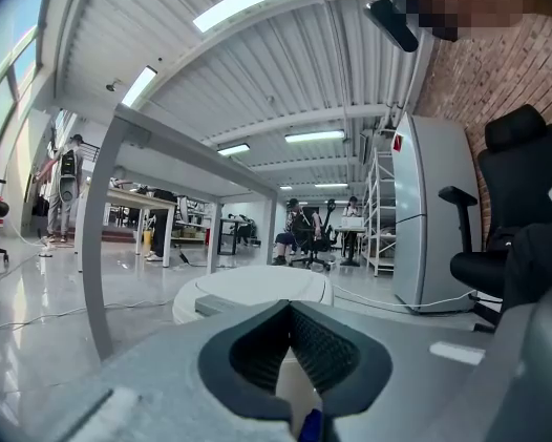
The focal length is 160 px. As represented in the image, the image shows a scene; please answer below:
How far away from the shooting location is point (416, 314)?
74.3 cm

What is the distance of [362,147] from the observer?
301.3cm

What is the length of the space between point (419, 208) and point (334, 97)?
7.970 feet

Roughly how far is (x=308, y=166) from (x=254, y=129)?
193.3 centimetres

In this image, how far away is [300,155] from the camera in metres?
4.339

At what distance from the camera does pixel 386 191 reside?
233.2 cm

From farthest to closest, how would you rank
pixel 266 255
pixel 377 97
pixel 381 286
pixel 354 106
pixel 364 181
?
1. pixel 364 181
2. pixel 354 106
3. pixel 377 97
4. pixel 381 286
5. pixel 266 255

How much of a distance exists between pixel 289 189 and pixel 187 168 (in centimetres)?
455.6

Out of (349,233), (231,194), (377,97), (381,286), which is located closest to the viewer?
(231,194)

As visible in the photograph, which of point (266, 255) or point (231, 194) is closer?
point (266, 255)

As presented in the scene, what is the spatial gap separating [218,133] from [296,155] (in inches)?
85.93

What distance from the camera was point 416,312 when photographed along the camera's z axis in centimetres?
76.9

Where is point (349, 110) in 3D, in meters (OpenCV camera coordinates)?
(1.250, -1.922, 2.261)

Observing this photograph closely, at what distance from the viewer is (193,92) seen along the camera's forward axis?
7.449ft

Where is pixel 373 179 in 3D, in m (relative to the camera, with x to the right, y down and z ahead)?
(1.934, -0.853, 2.805)

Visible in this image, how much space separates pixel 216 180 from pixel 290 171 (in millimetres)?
4429

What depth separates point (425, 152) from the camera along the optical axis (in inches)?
31.44

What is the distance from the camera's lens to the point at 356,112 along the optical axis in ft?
7.260

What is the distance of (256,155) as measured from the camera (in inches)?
180.75

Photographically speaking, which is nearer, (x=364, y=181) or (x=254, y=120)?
(x=254, y=120)

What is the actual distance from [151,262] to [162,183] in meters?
1.430

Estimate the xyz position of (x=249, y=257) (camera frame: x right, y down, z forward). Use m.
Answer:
(-0.544, 0.742, 3.150)
